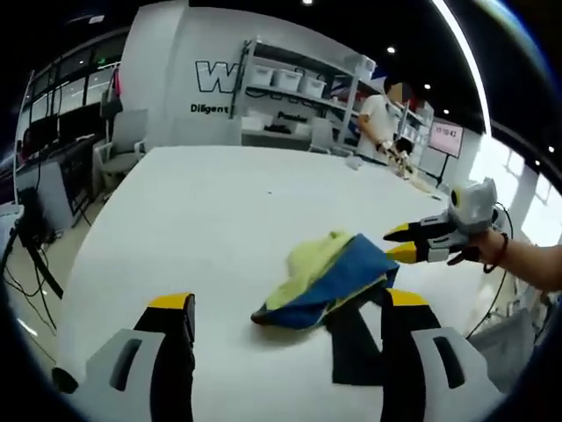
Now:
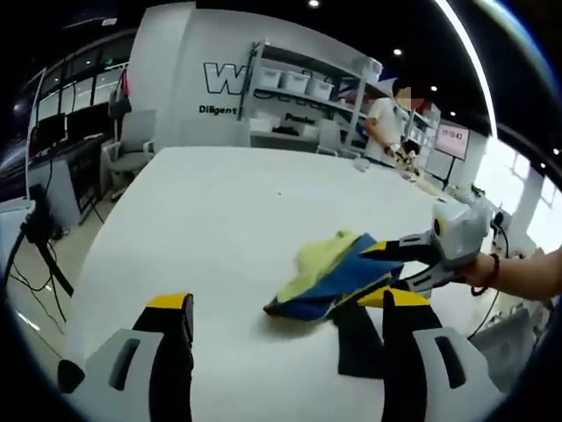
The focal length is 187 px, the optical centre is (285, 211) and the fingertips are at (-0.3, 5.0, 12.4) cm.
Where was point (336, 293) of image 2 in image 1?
[329, 298]
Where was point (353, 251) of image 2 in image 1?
[346, 253]
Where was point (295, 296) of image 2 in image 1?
[286, 303]
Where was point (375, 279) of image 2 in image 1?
[370, 281]
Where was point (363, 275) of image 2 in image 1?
[357, 277]
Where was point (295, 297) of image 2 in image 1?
[286, 304]
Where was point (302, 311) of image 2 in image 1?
[293, 319]
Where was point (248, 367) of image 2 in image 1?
[239, 379]
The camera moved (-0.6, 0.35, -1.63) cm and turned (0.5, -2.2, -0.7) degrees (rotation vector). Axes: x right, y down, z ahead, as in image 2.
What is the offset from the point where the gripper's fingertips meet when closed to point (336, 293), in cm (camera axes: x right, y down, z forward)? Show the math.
In image 1: (329, 298)
Lens distortion: small
With the camera's turn undone = (329, 298) rotated by (-0.5, 2.2, 0.7) degrees = (336, 301)
Disparity in y = 301 - 293 = 8 px, too small to triangulate
Depth by eye ≈ 22.0 cm
Right of the camera ≈ 6.7 cm
Down from the camera ≈ 10.7 cm
Offset = (right, down, depth) - fingertips = (6.7, 10.7, 22.0) - (-0.3, 5.0, 12.4) = (7.0, 5.7, 9.6) cm
Between the fingers? no
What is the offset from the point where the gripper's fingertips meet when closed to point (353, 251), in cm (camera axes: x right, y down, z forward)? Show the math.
In image 1: (346, 253)
Lens distortion: small
With the camera's turn undone = (346, 253) rotated by (-0.5, 2.2, 0.7) degrees = (354, 256)
Disparity in y = 256 - 251 = 5 px, too small to triangulate
Depth by eye ≈ 30.9 cm
Right of the camera ≈ 12.0 cm
Down from the camera ≈ 7.2 cm
Offset = (right, down, depth) - fingertips = (12.0, 7.2, 30.9) - (-0.3, 5.0, 12.4) = (12.3, 2.2, 18.5) cm
Between the fingers? no
